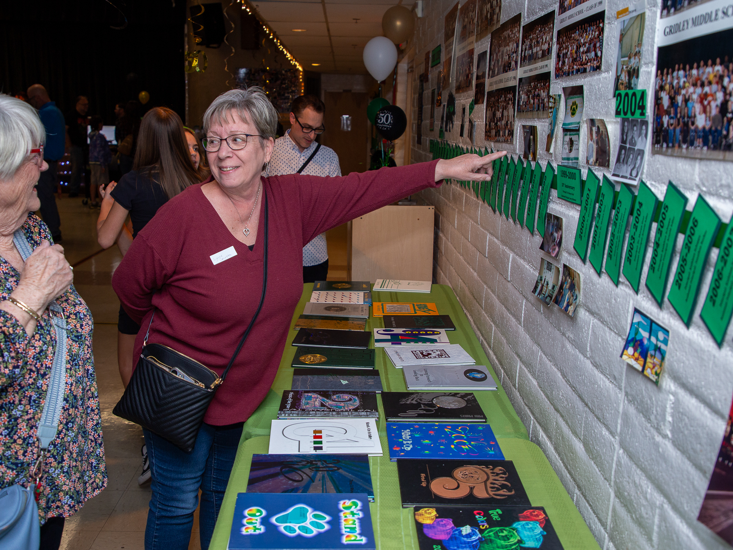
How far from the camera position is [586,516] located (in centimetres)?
120

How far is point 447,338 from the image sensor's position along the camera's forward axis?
210cm

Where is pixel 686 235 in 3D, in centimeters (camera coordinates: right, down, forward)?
(45, -5, 83)

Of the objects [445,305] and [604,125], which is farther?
[445,305]

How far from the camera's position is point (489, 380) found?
1743mm

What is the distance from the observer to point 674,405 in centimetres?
87

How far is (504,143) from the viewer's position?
6.06 feet

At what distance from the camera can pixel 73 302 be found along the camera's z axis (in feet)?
4.46

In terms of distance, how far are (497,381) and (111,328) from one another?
11.8 feet

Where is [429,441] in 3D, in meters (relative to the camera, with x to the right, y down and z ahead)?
(0.15, 0.40, 1.40)

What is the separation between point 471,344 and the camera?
207cm

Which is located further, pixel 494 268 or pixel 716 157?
pixel 494 268

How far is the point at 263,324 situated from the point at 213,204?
1.15ft

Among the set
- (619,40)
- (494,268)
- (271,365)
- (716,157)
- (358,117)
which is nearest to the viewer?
(716,157)

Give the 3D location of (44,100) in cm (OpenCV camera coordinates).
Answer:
(-375, -204, 661)

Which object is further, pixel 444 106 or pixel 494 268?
pixel 444 106

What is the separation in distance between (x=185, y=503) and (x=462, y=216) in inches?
64.8

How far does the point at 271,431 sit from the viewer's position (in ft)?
4.70

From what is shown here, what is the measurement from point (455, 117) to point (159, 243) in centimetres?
175

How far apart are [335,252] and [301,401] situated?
558 centimetres

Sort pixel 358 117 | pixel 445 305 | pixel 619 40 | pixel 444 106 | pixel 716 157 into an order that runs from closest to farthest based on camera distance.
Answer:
pixel 716 157, pixel 619 40, pixel 445 305, pixel 444 106, pixel 358 117

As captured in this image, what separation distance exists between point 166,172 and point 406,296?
1.21 m

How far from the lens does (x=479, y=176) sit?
5.21ft
